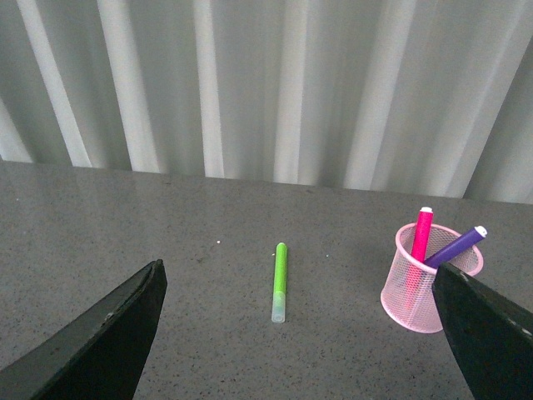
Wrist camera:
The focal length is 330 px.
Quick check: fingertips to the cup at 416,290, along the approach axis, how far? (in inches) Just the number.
7.4
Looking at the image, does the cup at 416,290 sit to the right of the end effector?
Yes
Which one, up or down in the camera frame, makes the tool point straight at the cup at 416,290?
down
